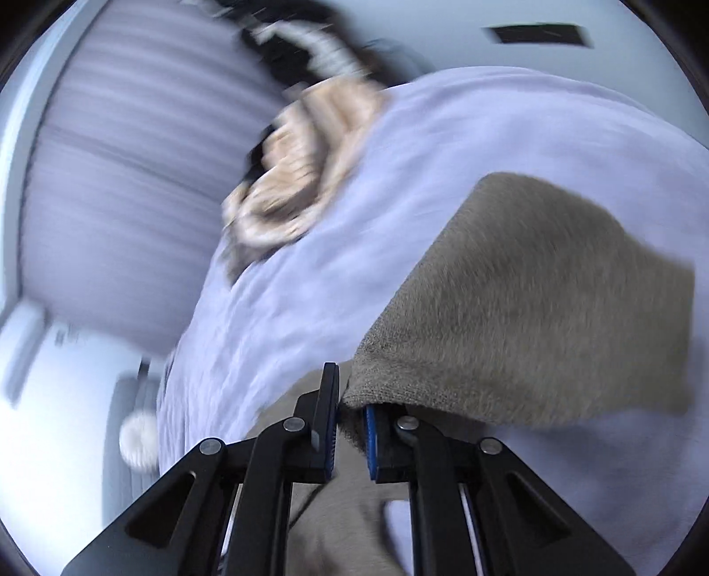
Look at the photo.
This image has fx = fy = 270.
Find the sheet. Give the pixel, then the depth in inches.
<443, 155>, 9.2 in
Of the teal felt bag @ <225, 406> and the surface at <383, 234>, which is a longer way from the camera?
no teal felt bag in view
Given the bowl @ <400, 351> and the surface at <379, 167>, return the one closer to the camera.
no bowl in this image
